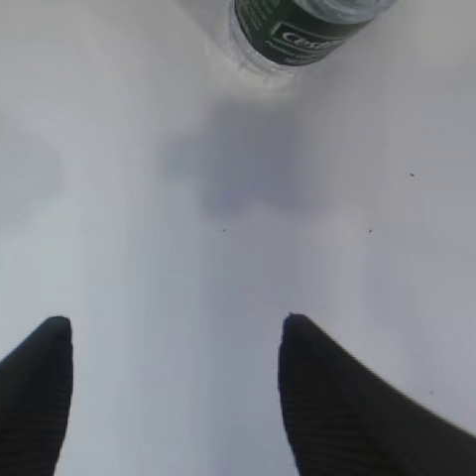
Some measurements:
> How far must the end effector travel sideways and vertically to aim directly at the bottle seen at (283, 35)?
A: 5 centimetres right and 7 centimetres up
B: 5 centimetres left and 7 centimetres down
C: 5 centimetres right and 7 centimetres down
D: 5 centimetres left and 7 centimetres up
A
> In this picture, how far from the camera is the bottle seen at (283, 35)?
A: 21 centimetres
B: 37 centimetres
A
